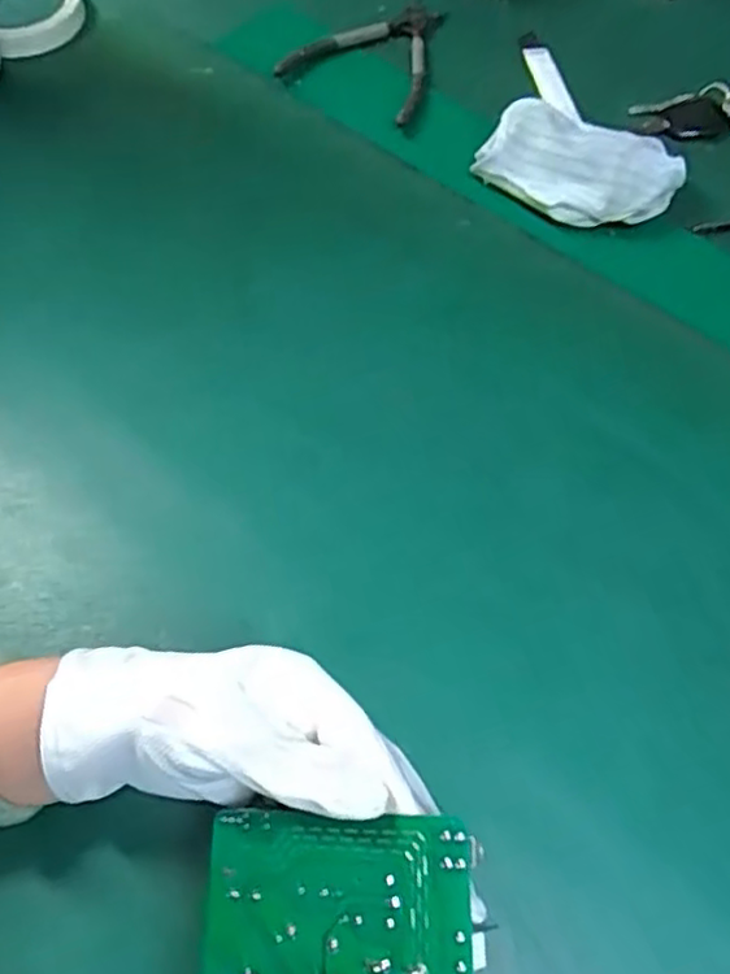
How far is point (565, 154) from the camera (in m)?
0.507
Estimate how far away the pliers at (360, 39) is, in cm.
58.6
